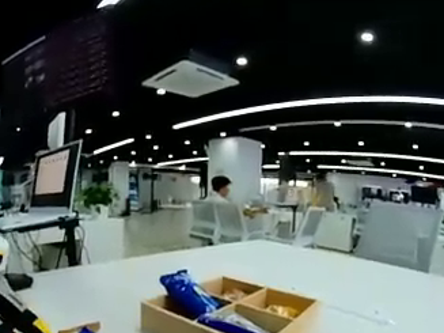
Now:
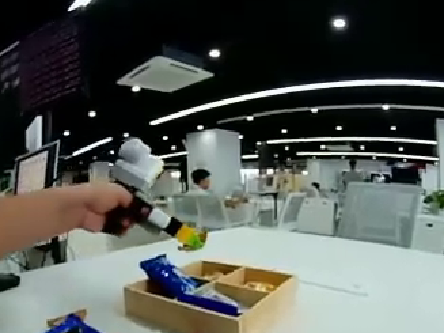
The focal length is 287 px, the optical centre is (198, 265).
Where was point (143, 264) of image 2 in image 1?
[163, 278]
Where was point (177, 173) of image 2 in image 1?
[197, 178]
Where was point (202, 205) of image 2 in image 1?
[221, 213]
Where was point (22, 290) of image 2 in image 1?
[34, 293]
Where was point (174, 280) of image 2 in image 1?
[195, 299]
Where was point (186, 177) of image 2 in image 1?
[206, 183]
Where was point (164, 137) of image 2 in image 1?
[187, 142]
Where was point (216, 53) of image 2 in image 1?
[243, 61]
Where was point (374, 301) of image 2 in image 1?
[394, 330]
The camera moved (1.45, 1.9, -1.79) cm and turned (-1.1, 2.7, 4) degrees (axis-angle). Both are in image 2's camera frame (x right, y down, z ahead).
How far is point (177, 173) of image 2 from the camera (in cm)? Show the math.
Match in image 1: (197, 178)
Lens distortion: small
With the camera's turn undone = (197, 178) rotated by (1.1, -2.7, -4) degrees = (177, 173)
Shift in x = 177 - 177 = 0 px, too small to triangulate
Depth: about 538.1 cm
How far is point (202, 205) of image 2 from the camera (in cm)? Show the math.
Match in image 1: (221, 213)
Lens distortion: small
With the camera's turn undone = (221, 213) rotated by (1.1, -2.7, -4) degrees = (204, 206)
Shift in x = 204 - 202 = 2 px, too small to triangulate
Depth: about 322.4 cm
